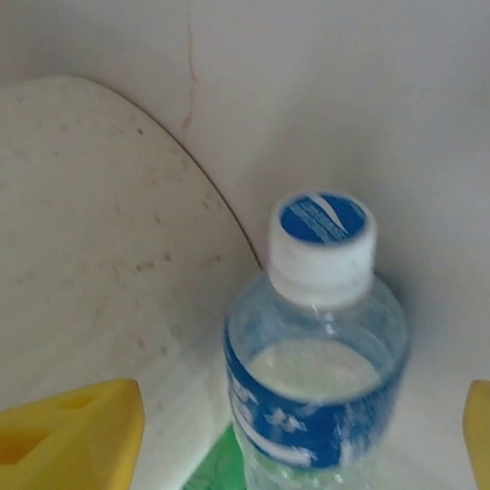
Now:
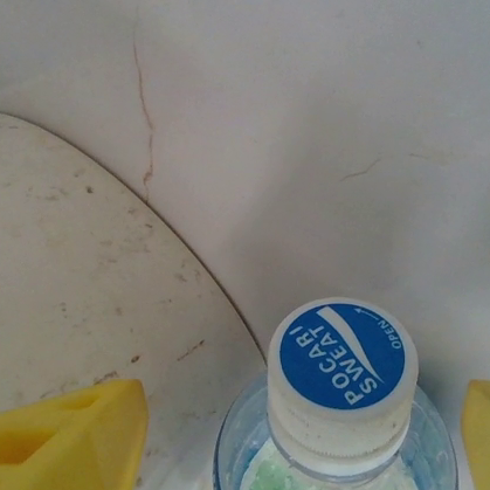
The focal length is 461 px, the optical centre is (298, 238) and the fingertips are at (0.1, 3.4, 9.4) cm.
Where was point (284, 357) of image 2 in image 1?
[284, 219]
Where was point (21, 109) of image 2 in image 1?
[90, 71]
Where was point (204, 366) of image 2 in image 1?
[217, 276]
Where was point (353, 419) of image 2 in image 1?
[327, 252]
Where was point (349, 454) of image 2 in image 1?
[325, 284]
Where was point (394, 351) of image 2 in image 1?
[359, 217]
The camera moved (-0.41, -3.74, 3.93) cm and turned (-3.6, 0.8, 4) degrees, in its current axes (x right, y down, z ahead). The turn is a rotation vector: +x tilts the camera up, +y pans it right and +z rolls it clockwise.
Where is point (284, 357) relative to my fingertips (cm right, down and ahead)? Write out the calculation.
Match in image 1: (284, 219)
Lens distortion: small
With the camera's turn undone = (284, 219) rotated by (3.6, -0.8, -4) degrees = (275, 191)
Disparity in y = 191 - 357 = -166 px
Pixels from centre = 191 - 238 = -47 px
Depth = (focal length * move down - pixels from centre * move ahead) / disparity = (461 * (-3.74) - (-47) * 3.93) / (-166) = (-1724.14 - (-184.71)) / (-166) = -1539.43 / (-166) = 9.3 cm
Right of the camera = (x - centre x) * depth / focal length = (284 - 298) * 9.3 / 461 = -0.3 cm
Down from the camera = (y - centre y) * depth / focal length = (357 - 238) * 9.3 / 461 = 2.4 cm
Offset = (right, down, depth) - fingertips = (-0.3, 2.4, 9.3) - (0.1, 3.4, 9.4) = (-0.4, -1.0, -0.1) cm
Is that point where the fingertips would close? yes
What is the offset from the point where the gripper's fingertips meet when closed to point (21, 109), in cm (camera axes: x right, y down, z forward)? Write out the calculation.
Match in image 1: (90, 71)
Lens distortion: small
With the camera's turn undone = (90, 71) rotated by (3.6, -0.8, -4) degrees = (64, 52)
Disparity in y = 52 - 109 = -57 px
Pixels from centre = 52 - 238 = -186 px
Depth = (focal length * move down - pixels from centre * move ahead) / disparity = (461 * (-3.74) - (-186) * 3.93) / (-57) = (-1724.14 - (-730.98)) / (-57) = -993.16 / (-57) = 17.4 cm
Right of the camera = (x - centre x) * depth / focal length = (21 - 298) * 17.4 / 461 = -10.5 cm
Down from the camera = (y - centre y) * depth / focal length = (109 - 238) * 17.4 / 461 = -4.9 cm
Offset = (right, down, depth) - fingertips = (-10.5, -4.9, 17.4) - (0.1, 3.4, 9.4) = (-10.6, -8.3, 8.0) cm
Is that point where the fingertips would close? no
